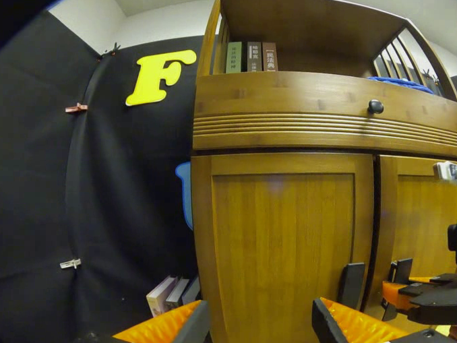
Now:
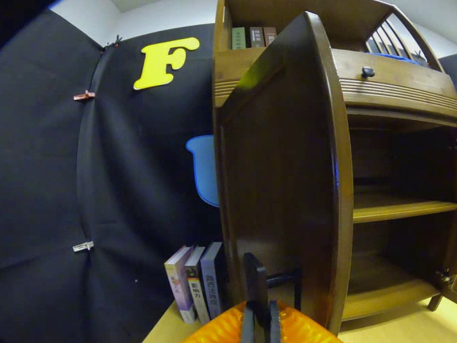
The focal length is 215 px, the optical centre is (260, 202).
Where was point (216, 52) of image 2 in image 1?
[200, 77]
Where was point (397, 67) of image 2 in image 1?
[408, 97]
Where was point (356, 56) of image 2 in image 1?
[363, 85]
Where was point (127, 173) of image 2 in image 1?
[115, 194]
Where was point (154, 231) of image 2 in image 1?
[141, 257]
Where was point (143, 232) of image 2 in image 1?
[129, 254]
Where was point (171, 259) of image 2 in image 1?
[154, 291]
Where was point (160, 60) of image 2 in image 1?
[154, 75]
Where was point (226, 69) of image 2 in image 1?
[207, 100]
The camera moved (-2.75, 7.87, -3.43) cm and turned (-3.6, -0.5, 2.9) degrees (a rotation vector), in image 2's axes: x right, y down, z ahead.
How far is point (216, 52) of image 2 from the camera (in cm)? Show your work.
Same point in image 1: (200, 77)
Lens distortion: too large to triangulate
Depth ≈ 31.4 cm
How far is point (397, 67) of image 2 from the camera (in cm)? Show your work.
Same point in image 1: (408, 97)
Lens distortion: too large to triangulate
Depth ≈ 29.3 cm
